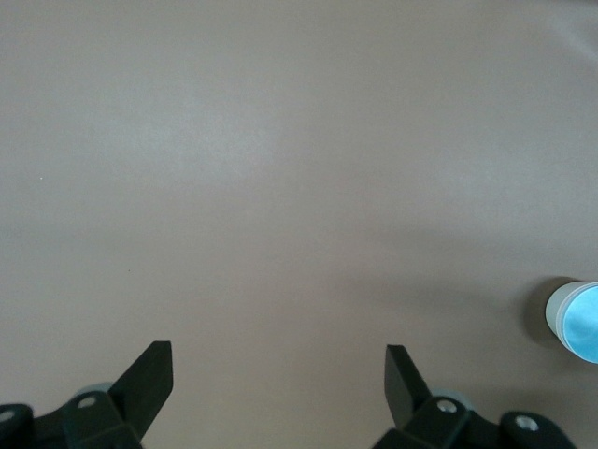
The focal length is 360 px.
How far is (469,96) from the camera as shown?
555 millimetres

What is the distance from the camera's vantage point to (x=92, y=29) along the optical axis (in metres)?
0.562

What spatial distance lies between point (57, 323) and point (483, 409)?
0.742 meters

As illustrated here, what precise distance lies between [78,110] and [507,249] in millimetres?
727

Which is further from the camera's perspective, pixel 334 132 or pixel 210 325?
pixel 210 325

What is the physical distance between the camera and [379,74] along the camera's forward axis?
0.556m

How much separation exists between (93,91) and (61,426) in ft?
1.994

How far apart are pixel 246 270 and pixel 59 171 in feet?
1.141

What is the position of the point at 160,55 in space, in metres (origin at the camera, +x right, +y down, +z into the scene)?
(-0.222, -0.271, 0.564)

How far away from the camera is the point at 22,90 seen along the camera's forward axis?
57.7 cm

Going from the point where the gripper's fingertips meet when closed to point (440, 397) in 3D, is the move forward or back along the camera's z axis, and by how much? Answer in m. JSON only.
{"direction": "back", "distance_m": 0.054}

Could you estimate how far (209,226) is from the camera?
0.592m

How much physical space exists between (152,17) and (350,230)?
45.5cm

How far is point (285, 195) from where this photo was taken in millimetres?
582

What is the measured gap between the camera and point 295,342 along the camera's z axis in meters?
0.608

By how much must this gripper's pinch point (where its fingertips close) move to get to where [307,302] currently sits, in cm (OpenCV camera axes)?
(2.0, 6.0, 43.5)

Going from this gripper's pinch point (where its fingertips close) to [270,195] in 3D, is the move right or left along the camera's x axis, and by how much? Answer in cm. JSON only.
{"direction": "left", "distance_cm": 4.0}

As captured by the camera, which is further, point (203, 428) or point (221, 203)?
point (203, 428)

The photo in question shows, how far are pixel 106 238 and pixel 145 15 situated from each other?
36.1 cm

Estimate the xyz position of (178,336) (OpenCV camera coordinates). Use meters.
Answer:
(-0.210, 0.183, 0.615)

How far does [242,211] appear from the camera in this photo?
1.926 ft

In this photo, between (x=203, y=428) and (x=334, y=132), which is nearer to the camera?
(x=334, y=132)

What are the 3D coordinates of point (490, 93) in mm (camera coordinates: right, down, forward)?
(290, -208, 553)

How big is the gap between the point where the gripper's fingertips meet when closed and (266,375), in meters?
0.492

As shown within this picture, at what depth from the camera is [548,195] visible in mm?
567
